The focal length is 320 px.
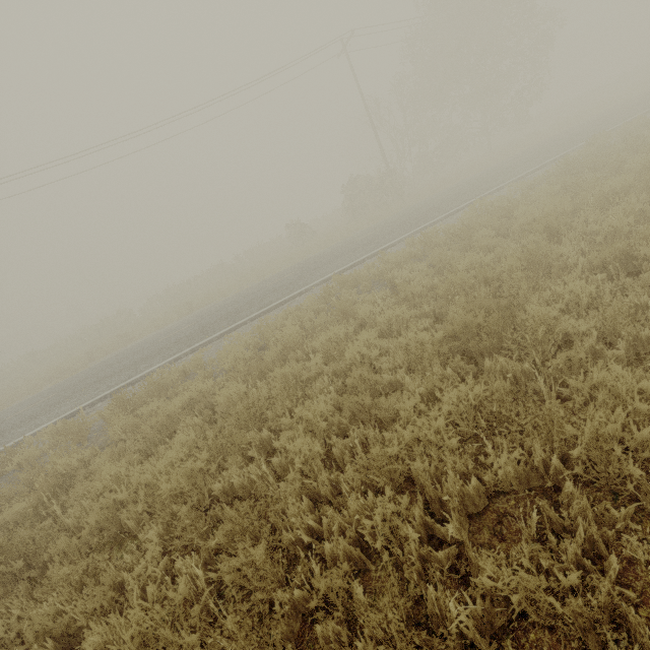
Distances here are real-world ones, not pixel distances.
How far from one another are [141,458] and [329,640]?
421cm

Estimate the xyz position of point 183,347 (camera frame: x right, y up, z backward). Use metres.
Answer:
(-4.82, -0.78, -11.05)

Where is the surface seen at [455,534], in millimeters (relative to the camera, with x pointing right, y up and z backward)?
(943, -1515, -2348)

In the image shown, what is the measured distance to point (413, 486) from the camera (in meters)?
3.18

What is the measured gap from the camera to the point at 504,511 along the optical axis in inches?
104

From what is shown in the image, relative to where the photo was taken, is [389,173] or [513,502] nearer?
[513,502]

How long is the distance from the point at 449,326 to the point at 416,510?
2.50 m

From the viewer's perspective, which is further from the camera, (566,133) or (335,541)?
(566,133)

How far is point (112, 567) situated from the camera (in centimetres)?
338

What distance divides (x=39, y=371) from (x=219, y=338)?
20953 mm

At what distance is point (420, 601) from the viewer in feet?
7.65

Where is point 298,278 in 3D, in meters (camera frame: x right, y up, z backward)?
(-1.11, 1.91, -13.45)

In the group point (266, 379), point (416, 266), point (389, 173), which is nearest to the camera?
point (266, 379)

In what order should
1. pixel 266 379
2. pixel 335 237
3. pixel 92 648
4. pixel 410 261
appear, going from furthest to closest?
pixel 335 237
pixel 410 261
pixel 266 379
pixel 92 648

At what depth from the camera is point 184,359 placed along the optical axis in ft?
33.9

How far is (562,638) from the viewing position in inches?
73.0

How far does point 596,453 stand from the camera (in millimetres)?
2396

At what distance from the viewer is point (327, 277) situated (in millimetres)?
11883

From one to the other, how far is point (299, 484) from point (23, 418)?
41.1 ft

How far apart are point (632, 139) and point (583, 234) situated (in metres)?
6.80

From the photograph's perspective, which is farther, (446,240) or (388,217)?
(388,217)

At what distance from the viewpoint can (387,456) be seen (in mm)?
3100
